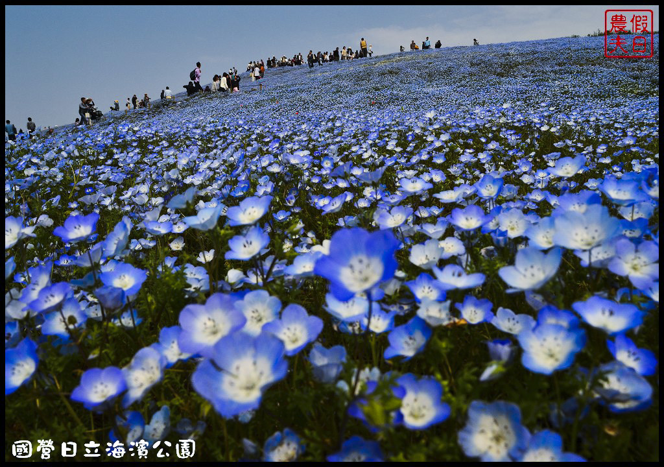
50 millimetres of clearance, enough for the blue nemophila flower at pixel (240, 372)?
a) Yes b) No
a)
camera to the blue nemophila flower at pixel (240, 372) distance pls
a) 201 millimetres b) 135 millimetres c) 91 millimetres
b)
